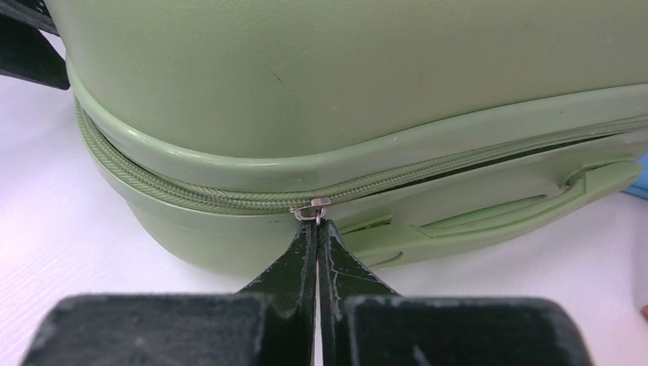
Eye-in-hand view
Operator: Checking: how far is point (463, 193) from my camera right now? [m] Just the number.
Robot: 0.194
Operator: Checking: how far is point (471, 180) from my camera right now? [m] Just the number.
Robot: 0.185
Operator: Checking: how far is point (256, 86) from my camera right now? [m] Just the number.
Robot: 0.105
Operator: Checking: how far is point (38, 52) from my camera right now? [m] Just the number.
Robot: 0.218
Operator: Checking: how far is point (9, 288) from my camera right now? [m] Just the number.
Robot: 0.224
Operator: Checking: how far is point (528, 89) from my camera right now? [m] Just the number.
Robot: 0.144
